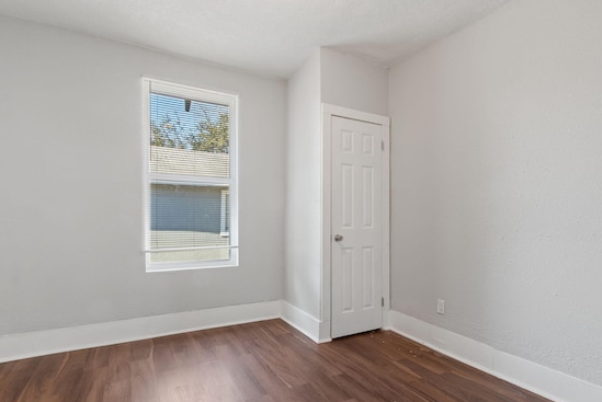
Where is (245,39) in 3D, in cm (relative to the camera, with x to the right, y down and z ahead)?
(-50, -146, 283)

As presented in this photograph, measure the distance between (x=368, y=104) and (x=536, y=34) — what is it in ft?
4.71

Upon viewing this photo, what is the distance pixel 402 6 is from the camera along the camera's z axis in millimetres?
2304

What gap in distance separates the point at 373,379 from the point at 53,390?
215 cm

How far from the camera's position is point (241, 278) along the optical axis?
3397 millimetres

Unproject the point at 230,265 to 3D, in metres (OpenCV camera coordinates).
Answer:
(-0.76, 0.71, 3.39)

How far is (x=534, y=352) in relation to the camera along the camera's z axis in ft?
6.64

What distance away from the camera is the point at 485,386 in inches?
81.0

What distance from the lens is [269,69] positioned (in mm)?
3406

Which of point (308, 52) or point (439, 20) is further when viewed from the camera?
point (308, 52)

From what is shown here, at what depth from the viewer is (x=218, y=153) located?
3.40 m

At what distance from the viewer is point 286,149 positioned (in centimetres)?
362

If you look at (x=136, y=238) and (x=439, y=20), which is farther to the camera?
(x=136, y=238)

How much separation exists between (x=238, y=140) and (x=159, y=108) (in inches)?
32.2

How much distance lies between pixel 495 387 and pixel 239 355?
6.26 ft

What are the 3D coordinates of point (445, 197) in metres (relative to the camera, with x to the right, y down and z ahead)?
(1.27, -0.03, 2.66)

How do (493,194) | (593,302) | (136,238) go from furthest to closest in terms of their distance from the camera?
(136,238) → (493,194) → (593,302)

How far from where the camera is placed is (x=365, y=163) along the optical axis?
3118 millimetres

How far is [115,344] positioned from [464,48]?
3944 millimetres

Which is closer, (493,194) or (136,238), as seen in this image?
(493,194)

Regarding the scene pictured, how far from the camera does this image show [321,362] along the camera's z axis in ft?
8.03

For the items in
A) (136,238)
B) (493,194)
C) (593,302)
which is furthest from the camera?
(136,238)

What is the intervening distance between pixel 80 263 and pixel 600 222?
3.82 m
